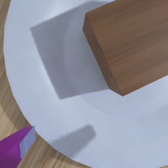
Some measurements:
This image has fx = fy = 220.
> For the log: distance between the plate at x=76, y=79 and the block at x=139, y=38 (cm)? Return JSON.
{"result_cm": 7.7}
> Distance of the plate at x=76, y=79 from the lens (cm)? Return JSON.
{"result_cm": 20.1}
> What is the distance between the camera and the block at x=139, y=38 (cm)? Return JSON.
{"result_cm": 14.3}
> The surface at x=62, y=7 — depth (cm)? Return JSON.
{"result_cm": 19.3}
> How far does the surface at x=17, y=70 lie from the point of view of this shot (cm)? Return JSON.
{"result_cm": 18.4}
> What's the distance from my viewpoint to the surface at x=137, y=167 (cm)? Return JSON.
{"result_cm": 19.2}
